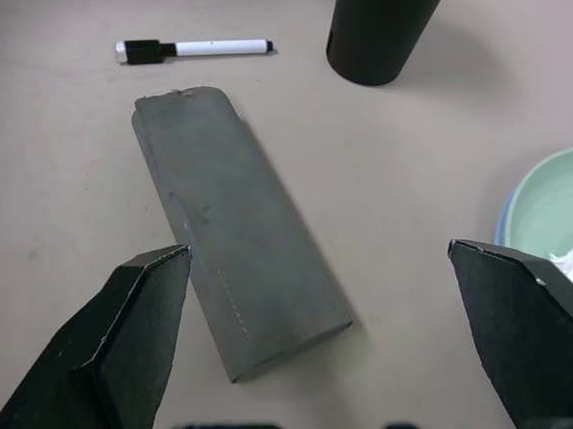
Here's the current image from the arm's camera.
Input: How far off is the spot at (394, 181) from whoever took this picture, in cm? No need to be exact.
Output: About 25 cm from the camera.
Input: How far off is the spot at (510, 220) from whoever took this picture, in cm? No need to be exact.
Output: About 21 cm from the camera.
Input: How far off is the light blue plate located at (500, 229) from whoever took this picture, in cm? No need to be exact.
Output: About 22 cm from the camera.
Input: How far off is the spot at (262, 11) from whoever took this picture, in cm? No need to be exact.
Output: About 33 cm from the camera.
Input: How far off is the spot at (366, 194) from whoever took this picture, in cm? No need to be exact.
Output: About 24 cm from the camera.
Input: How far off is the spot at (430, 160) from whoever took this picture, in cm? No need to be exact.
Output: About 26 cm from the camera.
